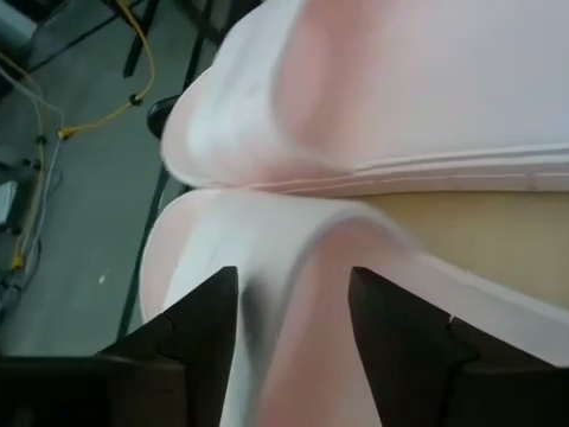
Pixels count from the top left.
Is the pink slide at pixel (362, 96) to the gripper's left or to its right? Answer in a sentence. The lateral correction needed for the pink slide at pixel (362, 96) is to the right.
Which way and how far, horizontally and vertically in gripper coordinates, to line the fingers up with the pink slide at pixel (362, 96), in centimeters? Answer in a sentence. To line the gripper up with the pink slide at pixel (362, 96) in its own frame, it should move 4 cm right and 5 cm up.
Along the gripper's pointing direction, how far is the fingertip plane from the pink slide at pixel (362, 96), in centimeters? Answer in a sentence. The along-axis distance from the fingertips to the pink slide at pixel (362, 96) works out to 9 cm.
